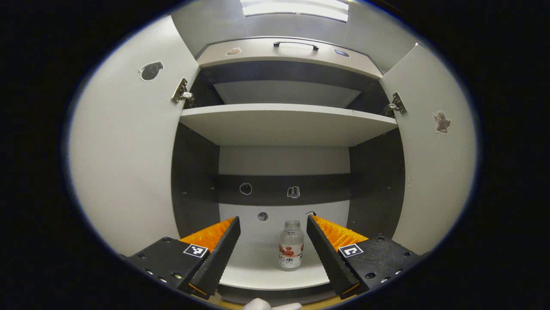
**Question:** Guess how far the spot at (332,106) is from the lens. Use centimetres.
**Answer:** About 44.8cm.

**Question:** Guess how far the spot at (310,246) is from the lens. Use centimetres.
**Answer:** About 41.1cm.

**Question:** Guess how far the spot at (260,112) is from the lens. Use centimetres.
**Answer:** About 22.1cm.

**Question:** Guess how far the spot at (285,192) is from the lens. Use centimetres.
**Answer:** About 44.1cm.

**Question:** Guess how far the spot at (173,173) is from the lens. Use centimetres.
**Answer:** About 19.1cm.

